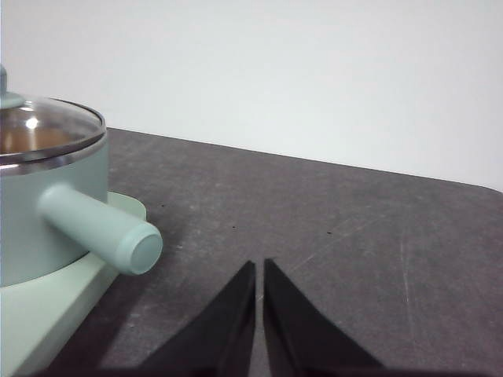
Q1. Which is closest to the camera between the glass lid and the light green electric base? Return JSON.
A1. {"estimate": "light green electric base"}

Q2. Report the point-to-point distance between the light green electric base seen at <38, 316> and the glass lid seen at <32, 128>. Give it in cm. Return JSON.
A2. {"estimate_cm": 16.3}

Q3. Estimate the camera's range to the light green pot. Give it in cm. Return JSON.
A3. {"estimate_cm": 22.8}

